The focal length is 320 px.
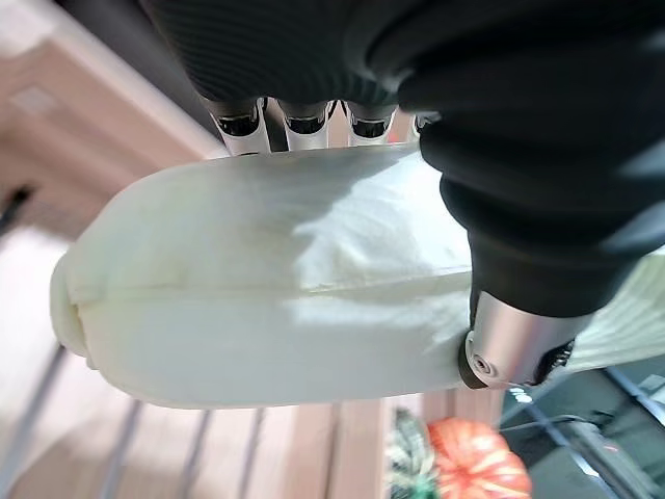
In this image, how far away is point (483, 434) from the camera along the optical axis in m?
0.583

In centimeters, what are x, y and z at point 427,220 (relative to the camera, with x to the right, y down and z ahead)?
(2.9, -1.6, 10.9)

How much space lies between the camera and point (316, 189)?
0.369 ft

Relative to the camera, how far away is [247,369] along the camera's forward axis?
11.1 centimetres

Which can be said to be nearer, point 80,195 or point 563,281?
point 563,281

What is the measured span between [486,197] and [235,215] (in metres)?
0.081

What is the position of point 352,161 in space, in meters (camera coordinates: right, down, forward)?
(0.005, -0.039, 0.117)

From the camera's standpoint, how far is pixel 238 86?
0.266 ft

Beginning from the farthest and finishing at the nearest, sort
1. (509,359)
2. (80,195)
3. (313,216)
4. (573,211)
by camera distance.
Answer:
1. (80,195)
2. (313,216)
3. (509,359)
4. (573,211)

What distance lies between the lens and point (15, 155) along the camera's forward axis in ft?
0.805

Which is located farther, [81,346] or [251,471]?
[251,471]

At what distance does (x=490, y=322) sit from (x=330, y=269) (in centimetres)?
4.8

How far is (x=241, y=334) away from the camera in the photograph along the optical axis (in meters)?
0.107

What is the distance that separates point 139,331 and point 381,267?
81mm

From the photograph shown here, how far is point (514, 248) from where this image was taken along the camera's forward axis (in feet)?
0.199

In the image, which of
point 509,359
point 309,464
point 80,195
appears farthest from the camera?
point 309,464

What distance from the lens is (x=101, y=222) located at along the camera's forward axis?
0.125m

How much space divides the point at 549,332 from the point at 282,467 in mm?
460

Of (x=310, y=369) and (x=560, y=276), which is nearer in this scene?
(x=560, y=276)

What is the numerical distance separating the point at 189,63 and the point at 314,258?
0.193 ft

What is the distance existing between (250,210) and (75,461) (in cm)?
32.9

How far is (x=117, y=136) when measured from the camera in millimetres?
223

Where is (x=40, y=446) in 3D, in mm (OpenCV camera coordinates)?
(-249, 147, 269)
